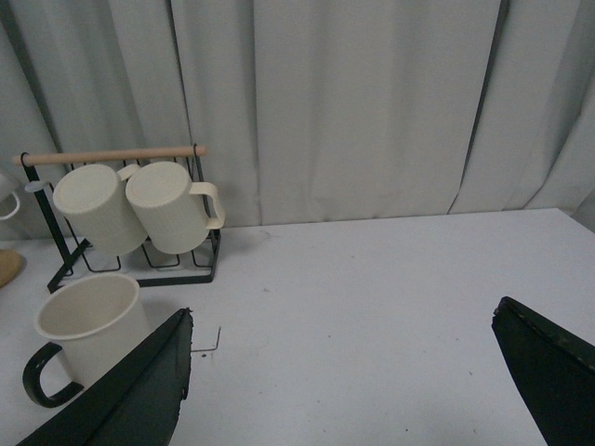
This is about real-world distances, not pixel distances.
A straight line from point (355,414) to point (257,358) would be 4.8 inches long.
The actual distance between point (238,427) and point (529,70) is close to 23.1 inches.
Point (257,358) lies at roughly 16.1 inches from the camera.
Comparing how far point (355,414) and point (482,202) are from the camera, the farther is point (482,202).
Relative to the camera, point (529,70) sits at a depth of 20.4 inches.
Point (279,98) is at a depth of 20.2 inches.
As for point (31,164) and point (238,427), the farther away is point (31,164).
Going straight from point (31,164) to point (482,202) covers 27.8 inches.
